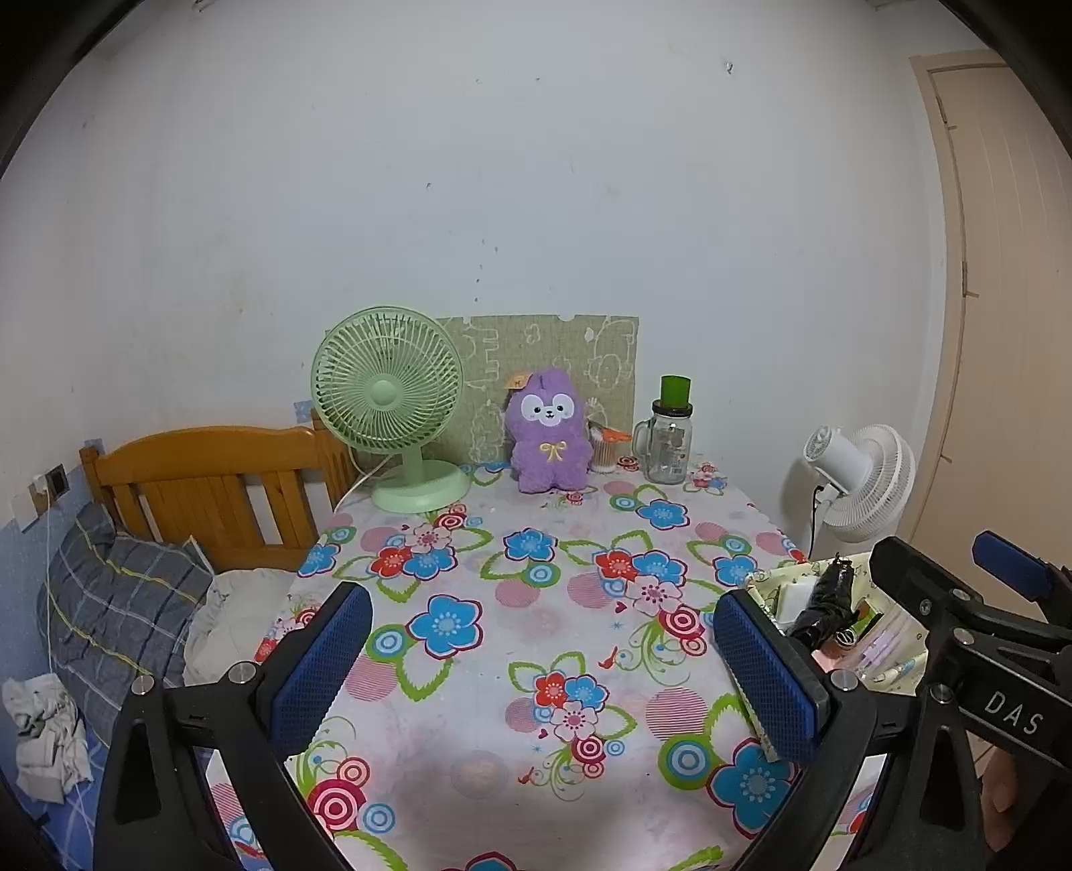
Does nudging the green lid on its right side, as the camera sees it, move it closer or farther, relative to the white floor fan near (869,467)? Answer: farther
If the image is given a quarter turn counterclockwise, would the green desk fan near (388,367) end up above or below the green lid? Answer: below
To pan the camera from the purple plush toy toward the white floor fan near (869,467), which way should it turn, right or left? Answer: right
